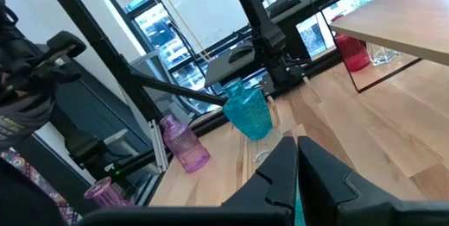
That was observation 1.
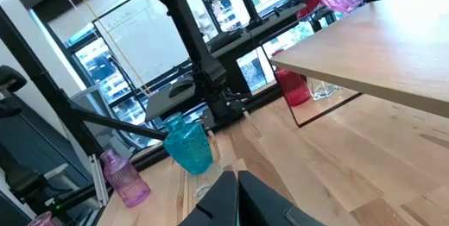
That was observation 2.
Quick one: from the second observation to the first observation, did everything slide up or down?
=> Up.
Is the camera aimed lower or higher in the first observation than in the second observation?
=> Lower.
